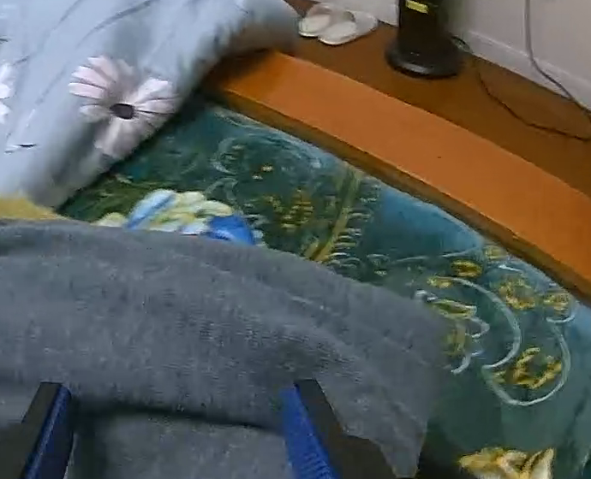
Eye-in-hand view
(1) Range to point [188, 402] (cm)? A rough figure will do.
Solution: 13 cm.
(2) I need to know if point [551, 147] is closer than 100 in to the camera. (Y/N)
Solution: Y.
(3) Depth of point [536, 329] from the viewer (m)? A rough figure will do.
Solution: Maybe 0.43 m.
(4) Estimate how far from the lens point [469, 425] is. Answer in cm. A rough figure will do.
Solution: Point [469, 425] sits about 39 cm away.
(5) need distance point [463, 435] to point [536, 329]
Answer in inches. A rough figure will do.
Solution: ~5 in
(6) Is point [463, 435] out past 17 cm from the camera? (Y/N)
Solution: Y.
